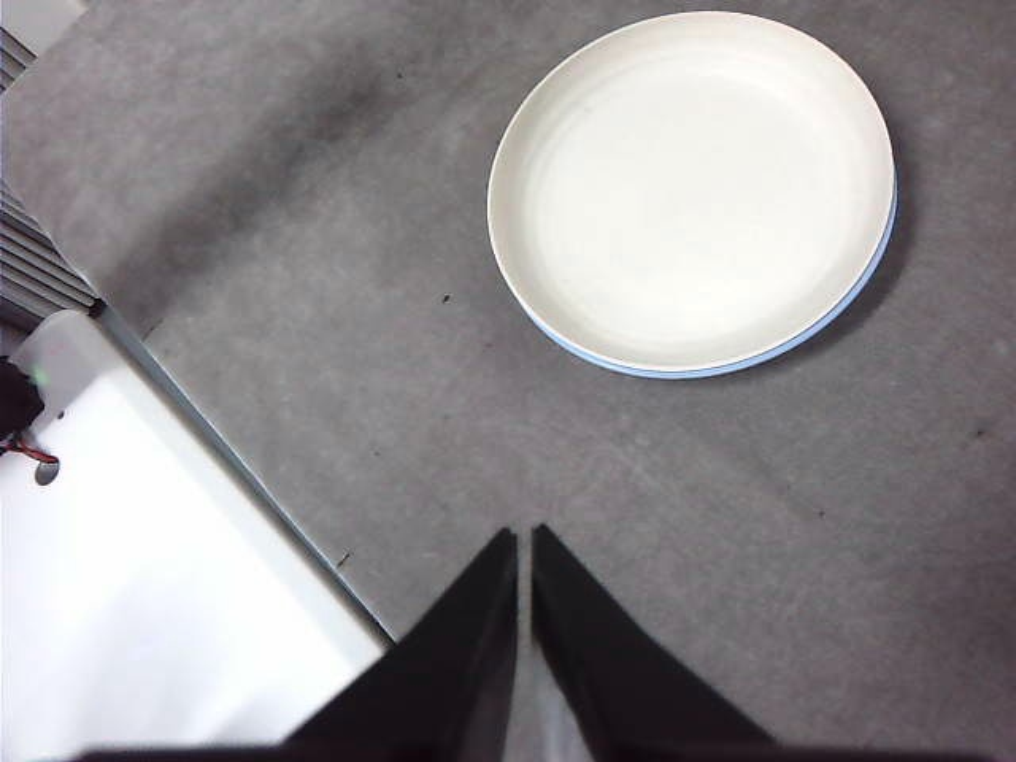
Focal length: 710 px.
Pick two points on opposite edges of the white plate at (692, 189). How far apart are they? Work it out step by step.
Physical size ~ 20.0 cm
Edge pixels: (497, 259), (885, 130)
Size in pixels = sqrt((885 - 497)**2 + (259 - 130)**2) = 409 px
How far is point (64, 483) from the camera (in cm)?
45.0
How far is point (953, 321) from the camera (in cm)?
33.4
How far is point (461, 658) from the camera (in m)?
0.080
